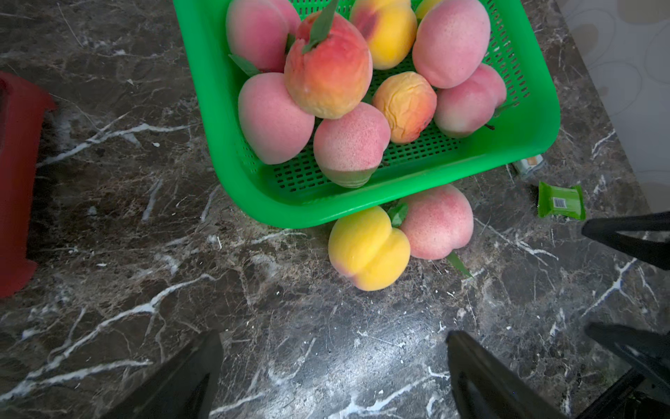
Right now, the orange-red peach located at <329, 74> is 15.5 cm from the gripper tips.
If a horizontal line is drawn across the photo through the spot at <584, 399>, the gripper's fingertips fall above it.
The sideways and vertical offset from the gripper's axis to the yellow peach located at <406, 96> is 7.9 cm right and 7.4 cm up.
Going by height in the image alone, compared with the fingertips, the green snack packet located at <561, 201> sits higher.
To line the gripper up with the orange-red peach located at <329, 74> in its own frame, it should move 0.2 cm left and 9.2 cm up.
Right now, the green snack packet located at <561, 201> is 44.7 cm from the gripper tips.
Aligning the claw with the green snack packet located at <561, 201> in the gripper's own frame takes 35.4 cm right and 6.6 cm down.
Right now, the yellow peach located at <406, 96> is 24.0 cm from the gripper tips.
